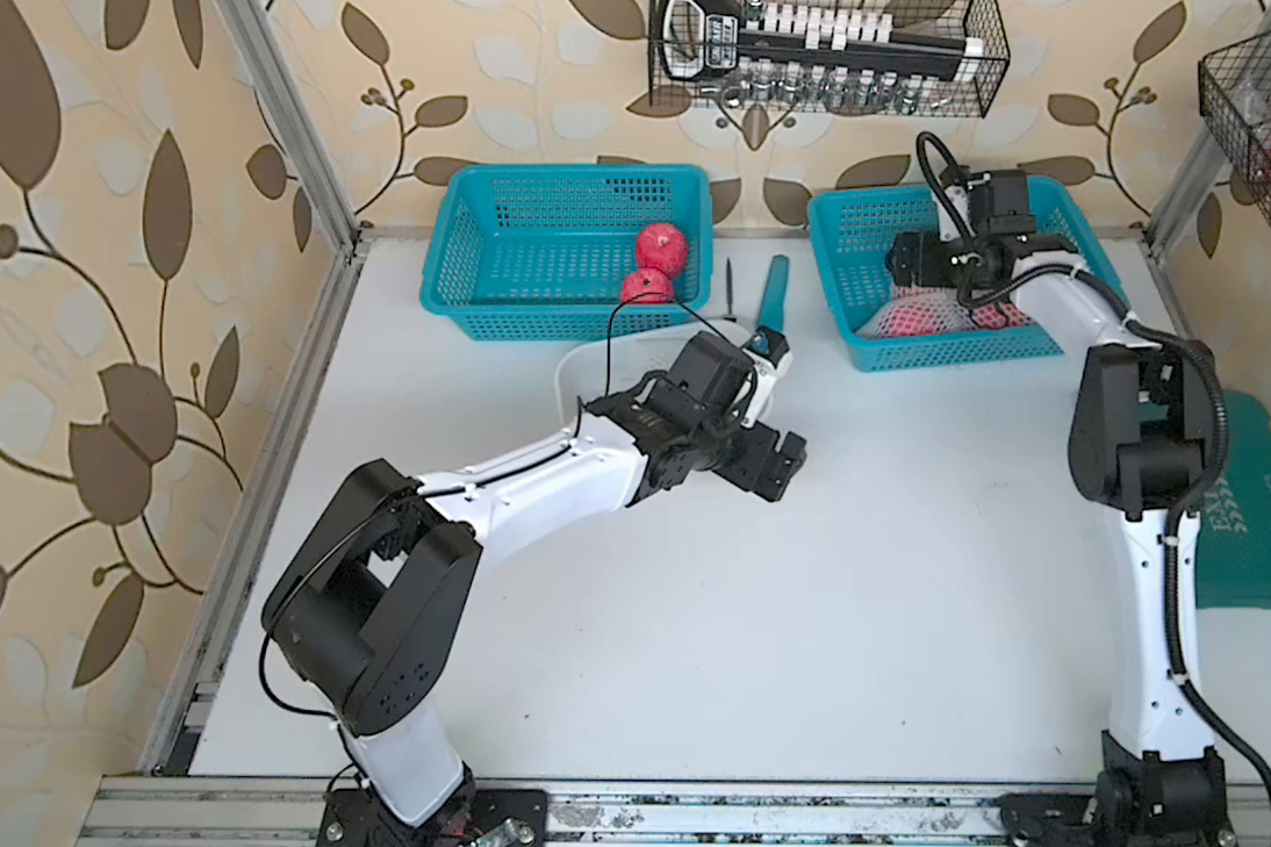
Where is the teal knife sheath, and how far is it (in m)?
(777, 287), 1.172 m
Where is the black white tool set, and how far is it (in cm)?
(706, 30), 85.1 cm
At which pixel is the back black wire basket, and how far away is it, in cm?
(797, 16), 82.8 cm
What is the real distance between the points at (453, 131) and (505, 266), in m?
0.194
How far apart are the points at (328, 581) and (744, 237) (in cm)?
87.3
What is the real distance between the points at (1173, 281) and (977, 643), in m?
0.652
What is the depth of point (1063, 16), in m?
1.000
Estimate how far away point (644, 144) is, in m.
1.142
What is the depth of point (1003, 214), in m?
0.902
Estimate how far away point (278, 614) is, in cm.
48.9
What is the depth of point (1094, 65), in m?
1.056
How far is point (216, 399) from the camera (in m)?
0.963
